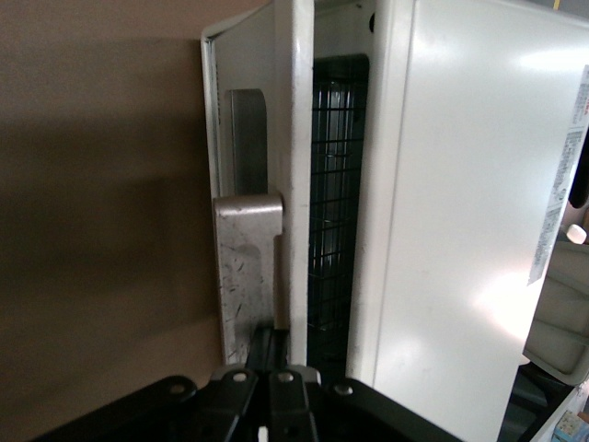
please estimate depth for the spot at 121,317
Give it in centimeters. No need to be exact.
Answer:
31 cm
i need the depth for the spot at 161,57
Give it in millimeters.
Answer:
266 mm
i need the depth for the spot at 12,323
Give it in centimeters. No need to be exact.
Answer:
26 cm
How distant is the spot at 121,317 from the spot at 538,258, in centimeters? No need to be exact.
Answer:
34 cm
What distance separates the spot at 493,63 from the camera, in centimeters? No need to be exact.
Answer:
16 cm
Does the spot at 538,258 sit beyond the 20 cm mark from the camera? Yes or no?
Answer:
Yes
